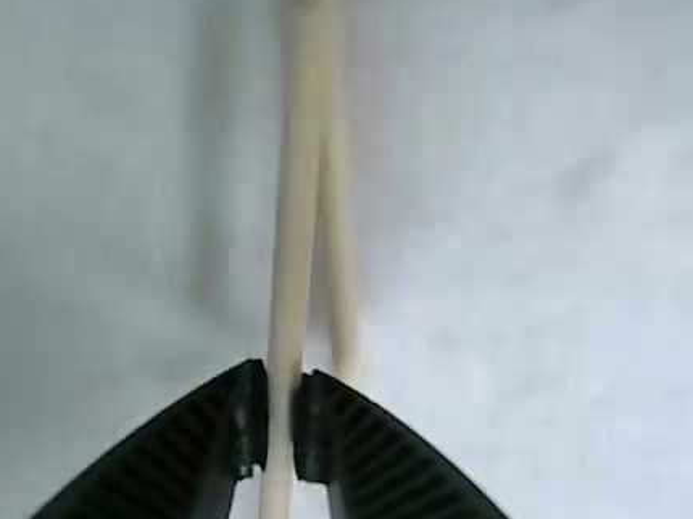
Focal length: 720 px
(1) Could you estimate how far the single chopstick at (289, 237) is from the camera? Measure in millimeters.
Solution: 122 mm
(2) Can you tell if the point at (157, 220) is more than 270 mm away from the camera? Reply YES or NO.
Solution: NO
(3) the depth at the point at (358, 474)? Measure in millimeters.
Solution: 105 mm
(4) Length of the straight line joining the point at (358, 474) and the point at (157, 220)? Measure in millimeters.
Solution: 52 mm
